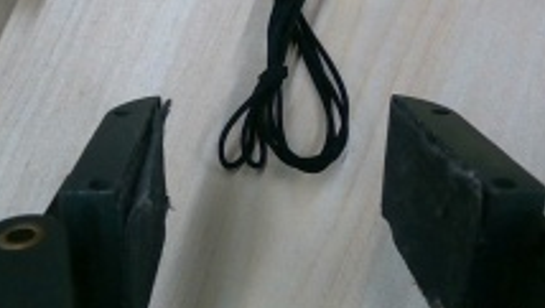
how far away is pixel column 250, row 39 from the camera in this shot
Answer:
14.7 cm
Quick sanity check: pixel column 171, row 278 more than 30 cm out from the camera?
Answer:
no
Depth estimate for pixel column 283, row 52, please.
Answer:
14.4 cm
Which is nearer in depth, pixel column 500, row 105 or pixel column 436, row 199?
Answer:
pixel column 436, row 199
